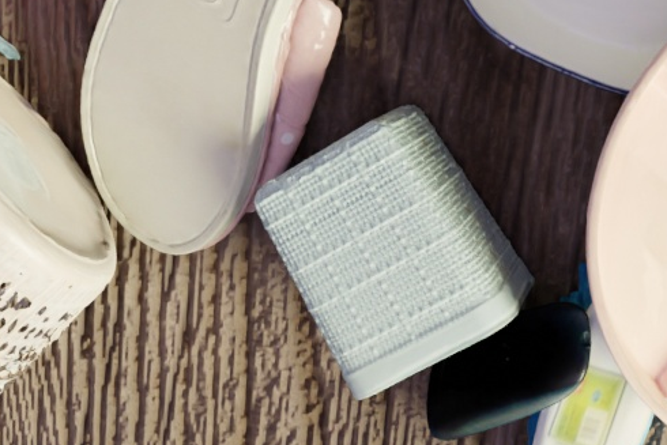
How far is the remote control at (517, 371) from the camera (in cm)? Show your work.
Edge pixels: (426, 415), (590, 330)
Actual span across the view ≈ 8.9 cm
Span in pixels = sqrt((590 - 426)^2 + (415 - 330)^2) = 185 px
Focal length ≈ 1250 px
Distance = focal length * actual span / span in pixels = 1250 * 8.9 / 185 = 60.1 cm
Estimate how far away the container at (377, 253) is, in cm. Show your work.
Edge pixels: (341, 138), (455, 353)
Actual span across the view ≈ 11.9 cm
Span in pixels = sqrt((455 - 341)^2 + (353 - 138)^2) = 243 px
Distance = focal length * actual span / span in pixels = 1250 * 11.9 / 243 = 61.2 cm
